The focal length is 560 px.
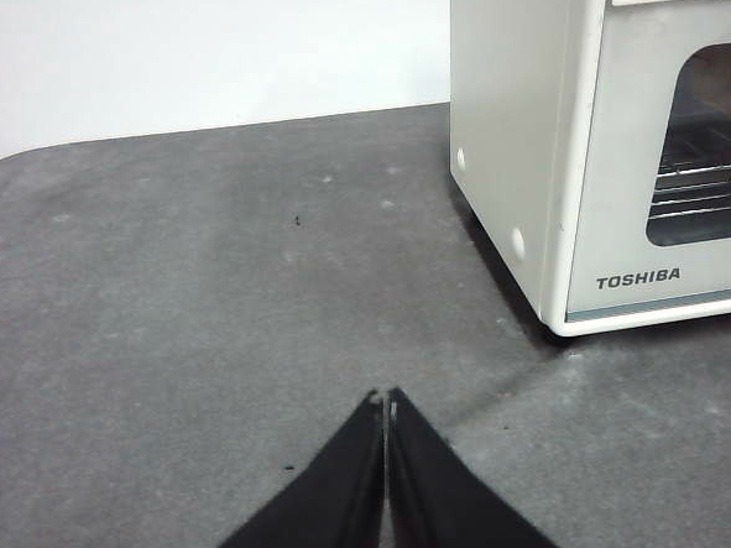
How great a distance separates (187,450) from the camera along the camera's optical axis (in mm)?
271

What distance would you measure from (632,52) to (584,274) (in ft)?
0.321

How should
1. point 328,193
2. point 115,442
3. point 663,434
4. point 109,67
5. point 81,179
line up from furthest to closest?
point 109,67 → point 81,179 → point 328,193 → point 115,442 → point 663,434

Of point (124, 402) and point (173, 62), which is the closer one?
point (124, 402)

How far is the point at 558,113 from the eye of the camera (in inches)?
8.90

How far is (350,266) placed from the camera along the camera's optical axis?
1.306 feet

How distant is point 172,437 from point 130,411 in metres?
0.034

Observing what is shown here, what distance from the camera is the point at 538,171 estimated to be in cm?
25.5

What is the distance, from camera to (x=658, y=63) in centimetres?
20.7

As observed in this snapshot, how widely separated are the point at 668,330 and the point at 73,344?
1.145 feet

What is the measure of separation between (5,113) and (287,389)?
0.565 metres

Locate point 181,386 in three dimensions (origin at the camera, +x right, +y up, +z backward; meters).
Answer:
(-0.100, -0.061, -0.310)

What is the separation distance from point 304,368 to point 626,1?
0.226 metres

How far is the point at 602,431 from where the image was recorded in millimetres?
256

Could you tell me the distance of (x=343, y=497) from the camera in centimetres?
7.8

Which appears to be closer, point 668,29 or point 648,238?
point 668,29

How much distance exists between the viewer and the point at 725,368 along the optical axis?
282 millimetres

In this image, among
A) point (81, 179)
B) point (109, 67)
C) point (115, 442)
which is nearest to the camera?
point (115, 442)

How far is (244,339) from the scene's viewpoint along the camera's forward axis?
0.339 meters

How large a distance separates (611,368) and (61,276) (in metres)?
0.377

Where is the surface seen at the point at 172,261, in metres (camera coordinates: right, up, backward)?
(-0.143, 0.009, -0.425)

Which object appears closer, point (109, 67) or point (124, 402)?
point (124, 402)

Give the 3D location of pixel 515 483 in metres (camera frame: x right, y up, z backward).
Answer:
(0.064, -0.089, -0.238)
